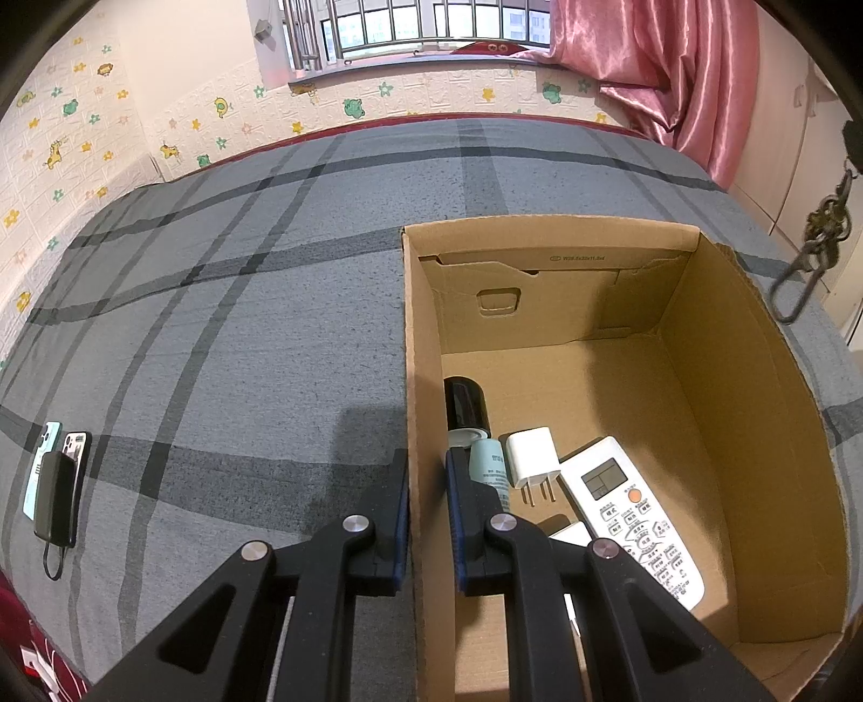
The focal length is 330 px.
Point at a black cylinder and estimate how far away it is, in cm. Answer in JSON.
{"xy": [465, 403], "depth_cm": 20.2}
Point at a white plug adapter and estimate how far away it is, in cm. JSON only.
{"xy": [532, 459], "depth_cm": 18.3}
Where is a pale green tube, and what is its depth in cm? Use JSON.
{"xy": [488, 467], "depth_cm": 18.5}
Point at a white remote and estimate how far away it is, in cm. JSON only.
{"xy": [637, 513], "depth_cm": 15.5}
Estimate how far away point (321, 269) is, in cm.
35.3
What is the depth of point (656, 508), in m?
0.154
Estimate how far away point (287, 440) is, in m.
0.232
